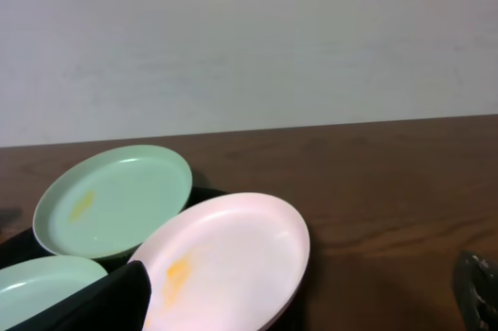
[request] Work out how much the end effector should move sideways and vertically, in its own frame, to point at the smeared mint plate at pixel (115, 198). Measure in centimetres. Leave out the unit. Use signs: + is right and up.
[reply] (-23, -13)
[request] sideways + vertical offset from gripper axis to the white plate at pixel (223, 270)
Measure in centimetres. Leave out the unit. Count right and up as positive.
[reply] (-7, -14)
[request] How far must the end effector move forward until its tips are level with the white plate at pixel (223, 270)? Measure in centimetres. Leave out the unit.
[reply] 16
